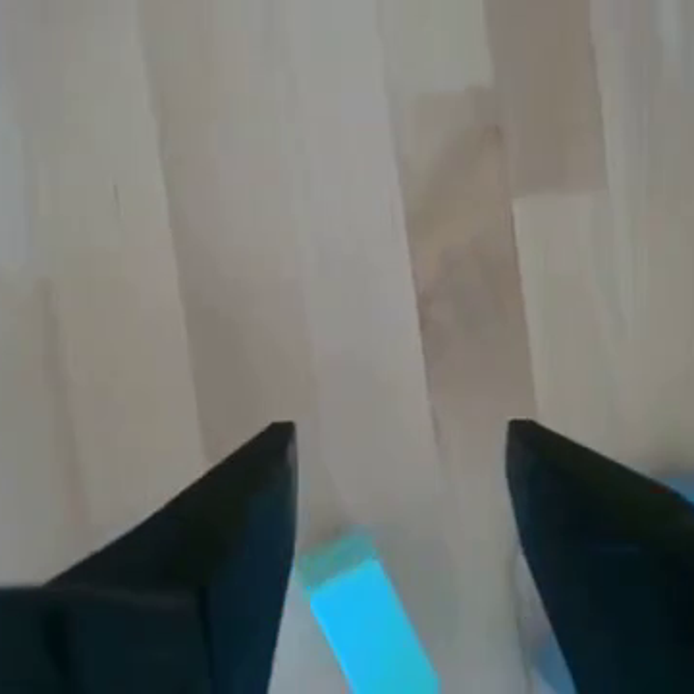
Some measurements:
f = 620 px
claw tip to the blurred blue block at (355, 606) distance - 5 in
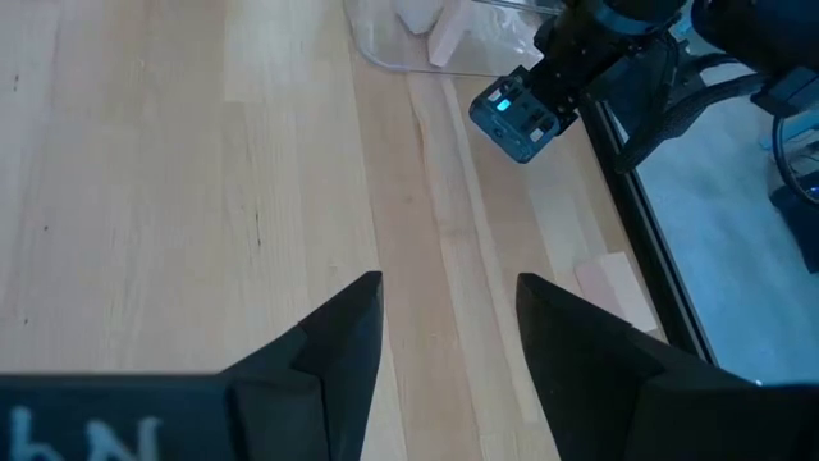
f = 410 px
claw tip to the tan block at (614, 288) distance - 9 in
